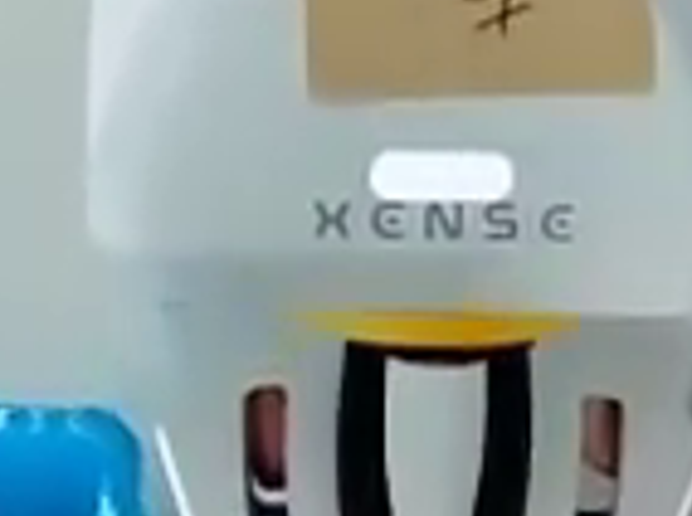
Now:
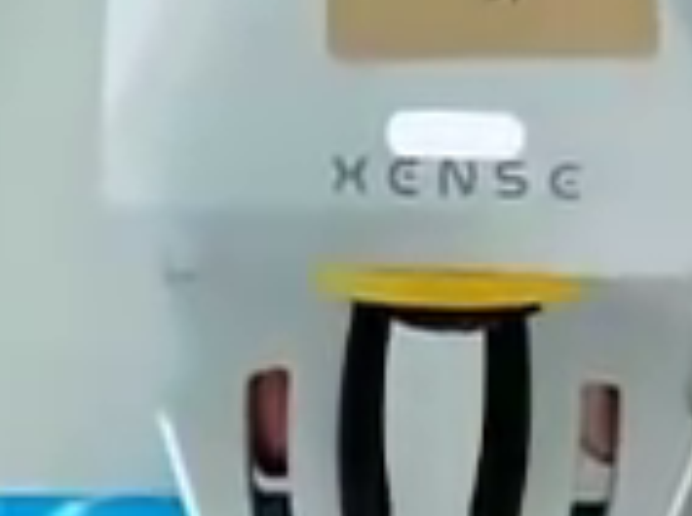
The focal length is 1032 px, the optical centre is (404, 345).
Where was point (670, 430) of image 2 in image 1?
moved
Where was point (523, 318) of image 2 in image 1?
moved
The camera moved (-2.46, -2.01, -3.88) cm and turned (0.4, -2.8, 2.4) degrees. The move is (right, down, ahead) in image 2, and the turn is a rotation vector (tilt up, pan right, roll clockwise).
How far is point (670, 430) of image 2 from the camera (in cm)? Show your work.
Same point in image 1: it moved, so can't triangulate
Estimated depth ≈ 15.1 cm
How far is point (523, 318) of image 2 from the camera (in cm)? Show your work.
Same point in image 1: it moved, so can't triangulate
Estimated depth ≈ 14.7 cm
